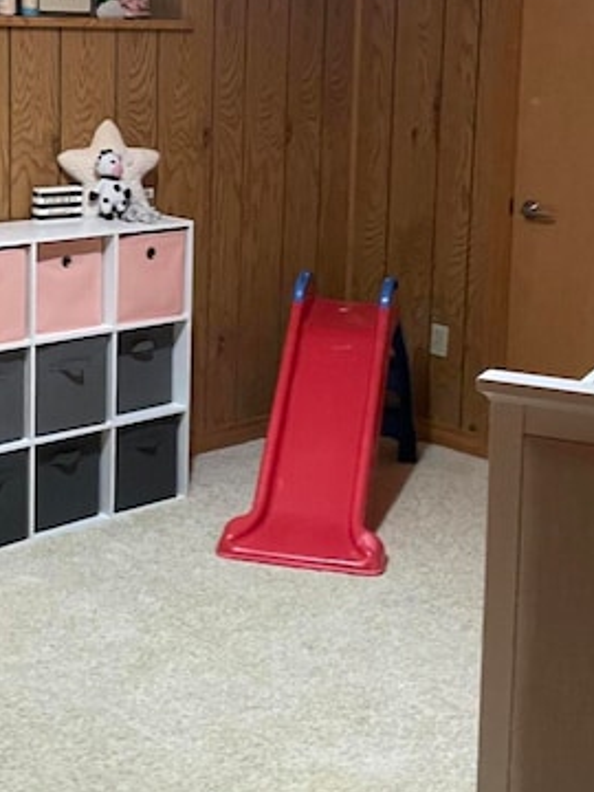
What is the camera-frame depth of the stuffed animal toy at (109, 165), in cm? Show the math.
Edges: (108, 119), (108, 220)
True size across the view: about 30.5 cm
Size in pixels = 220 - 119 = 101 px
Focal length: about 1420 px
Distance = focal length * true size / size in pixels = 1420 * 30.5 / 101 = 428.8 cm
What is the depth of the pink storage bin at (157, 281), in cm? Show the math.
Edges: (152, 233), (152, 320)
True size across the view: about 26.0 cm
Size in pixels = 320 - 233 = 87 px
Distance = focal length * true size / size in pixels = 1420 * 26.0 / 87 = 424.4 cm
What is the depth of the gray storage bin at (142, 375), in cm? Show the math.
Edges: (146, 327), (144, 410)
True size across the view: about 24.7 cm
Size in pixels = sqrt((146 - 144)^2 + (410 - 327)^2) = 83 px
Distance = focal length * true size / size in pixels = 1420 * 24.7 / 83 = 422.6 cm
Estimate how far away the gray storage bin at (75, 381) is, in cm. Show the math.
Edges: (71, 340), (71, 430)
True size across the view: about 25.7 cm
Size in pixels = 430 - 340 = 90 px
Distance = focal length * true size / size in pixels = 1420 * 25.7 / 90 = 405.5 cm
